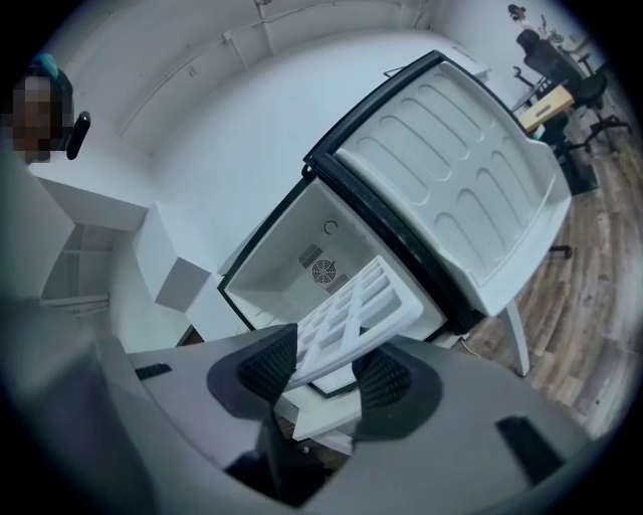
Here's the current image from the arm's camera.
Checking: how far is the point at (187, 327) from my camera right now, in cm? 77.5
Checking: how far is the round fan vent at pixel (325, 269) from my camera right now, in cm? 50.5
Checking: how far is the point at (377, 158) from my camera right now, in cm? 20.9
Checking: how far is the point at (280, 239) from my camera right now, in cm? 37.9
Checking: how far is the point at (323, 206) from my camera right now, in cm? 39.5
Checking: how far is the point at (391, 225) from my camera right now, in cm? 21.2
